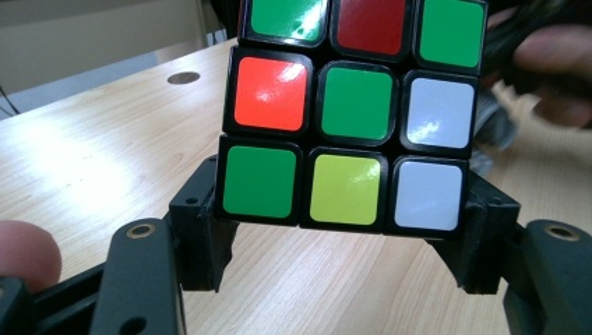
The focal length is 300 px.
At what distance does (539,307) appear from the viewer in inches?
2.52

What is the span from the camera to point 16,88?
3.796 ft

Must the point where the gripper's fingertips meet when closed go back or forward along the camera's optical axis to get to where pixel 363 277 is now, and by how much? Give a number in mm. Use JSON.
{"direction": "forward", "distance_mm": 83}

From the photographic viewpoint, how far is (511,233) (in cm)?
7.4

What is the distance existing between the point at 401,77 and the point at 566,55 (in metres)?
0.200

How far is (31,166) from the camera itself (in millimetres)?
293

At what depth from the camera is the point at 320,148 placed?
0.073 m

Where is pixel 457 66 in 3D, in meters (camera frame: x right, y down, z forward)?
(0.039, -0.025, 0.074)

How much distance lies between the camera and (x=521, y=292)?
6.8 cm

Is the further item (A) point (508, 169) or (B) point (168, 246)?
(A) point (508, 169)

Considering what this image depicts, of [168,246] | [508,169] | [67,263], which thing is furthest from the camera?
[508,169]

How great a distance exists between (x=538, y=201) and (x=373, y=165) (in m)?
0.247

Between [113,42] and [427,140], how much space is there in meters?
1.655

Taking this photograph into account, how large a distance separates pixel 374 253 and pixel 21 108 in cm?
154.1

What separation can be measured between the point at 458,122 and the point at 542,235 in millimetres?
31

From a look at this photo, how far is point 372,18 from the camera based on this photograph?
0.233 ft

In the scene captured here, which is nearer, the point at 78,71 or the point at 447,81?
the point at 447,81

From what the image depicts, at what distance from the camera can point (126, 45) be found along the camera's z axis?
1419mm

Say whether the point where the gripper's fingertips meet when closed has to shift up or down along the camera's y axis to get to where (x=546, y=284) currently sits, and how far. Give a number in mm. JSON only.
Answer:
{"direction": "down", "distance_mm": 20}

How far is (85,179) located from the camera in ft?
0.906

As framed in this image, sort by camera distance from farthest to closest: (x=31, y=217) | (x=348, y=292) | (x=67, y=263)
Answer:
(x=31, y=217) > (x=67, y=263) > (x=348, y=292)

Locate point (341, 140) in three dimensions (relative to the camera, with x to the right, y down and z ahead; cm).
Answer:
(1.1, -0.7, 7.4)

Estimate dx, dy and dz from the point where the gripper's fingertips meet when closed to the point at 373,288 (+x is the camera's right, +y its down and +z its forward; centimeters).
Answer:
(3.9, 7.3, 7.6)

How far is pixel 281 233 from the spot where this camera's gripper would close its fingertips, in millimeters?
123

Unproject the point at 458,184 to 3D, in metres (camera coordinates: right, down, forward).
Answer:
(0.041, 0.004, 0.075)

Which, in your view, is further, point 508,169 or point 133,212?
point 508,169
